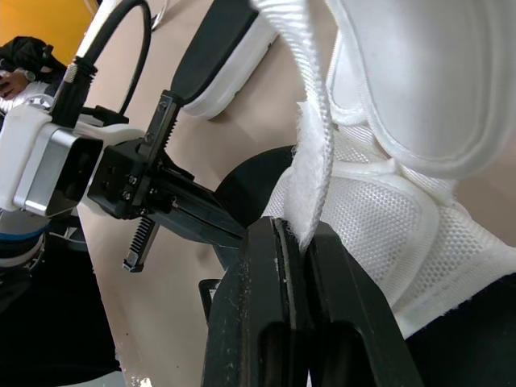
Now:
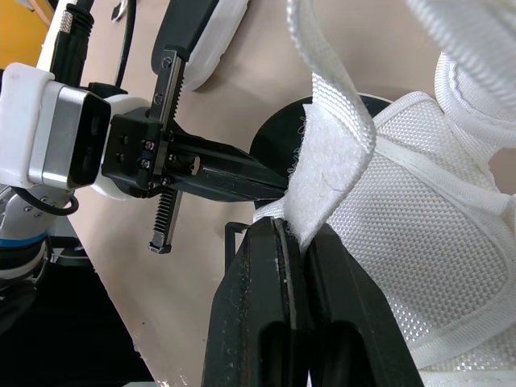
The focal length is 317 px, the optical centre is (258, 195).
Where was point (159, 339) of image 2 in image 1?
[137, 351]
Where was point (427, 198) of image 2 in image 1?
hidden
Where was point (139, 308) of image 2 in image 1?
[126, 317]
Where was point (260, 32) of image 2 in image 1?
[274, 76]
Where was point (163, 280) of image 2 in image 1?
[150, 296]
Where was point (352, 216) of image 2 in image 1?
hidden
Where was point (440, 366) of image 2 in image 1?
out of view
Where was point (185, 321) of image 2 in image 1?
[162, 340]
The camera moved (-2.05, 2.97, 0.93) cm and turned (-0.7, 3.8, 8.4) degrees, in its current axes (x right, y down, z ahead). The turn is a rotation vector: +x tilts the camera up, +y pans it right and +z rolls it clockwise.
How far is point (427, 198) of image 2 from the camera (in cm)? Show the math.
Match in image 1: hidden, so can't triangulate
Estimated depth ≈ 11.8 cm
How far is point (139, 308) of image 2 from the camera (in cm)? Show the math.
Match in image 1: (126, 317)
Lens distortion: small
With the camera's turn undone = (126, 317) rotated by (0.7, -3.8, -8.4) degrees = (121, 336)
Shift in y = 336 − 308 = 28 px
Pixels from centre = 336 − 195 = 141 px
Depth = (focal length × move down − pixels from centre × move ahead) ÷ shift = (317 × 2.97 − 141 × 0.93) ÷ 28 = (941.49 − 131.13) ÷ 28 = 810.36 ÷ 28 = 28.9 cm
